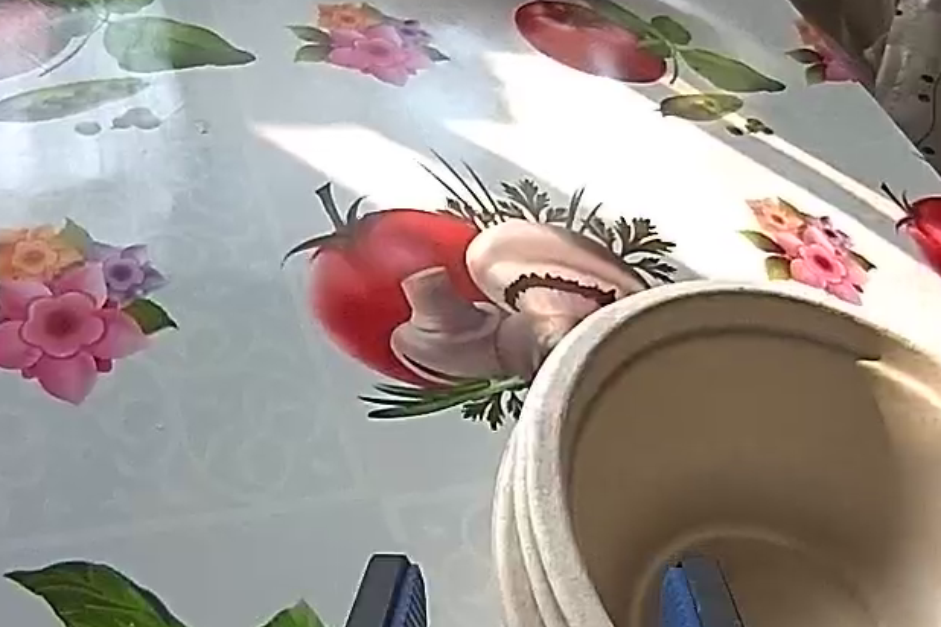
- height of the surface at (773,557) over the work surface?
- around 0.9 in
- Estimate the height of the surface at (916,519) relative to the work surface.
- around 1.6 in
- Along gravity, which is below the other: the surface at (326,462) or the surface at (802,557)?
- the surface at (326,462)
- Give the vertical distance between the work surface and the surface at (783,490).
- around 1.2 in
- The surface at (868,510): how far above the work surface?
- around 1.4 in
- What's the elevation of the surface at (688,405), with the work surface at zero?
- around 1.7 in
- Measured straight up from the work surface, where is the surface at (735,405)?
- around 1.7 in
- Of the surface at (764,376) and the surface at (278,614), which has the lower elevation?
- the surface at (278,614)
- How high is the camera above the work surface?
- around 6.6 in
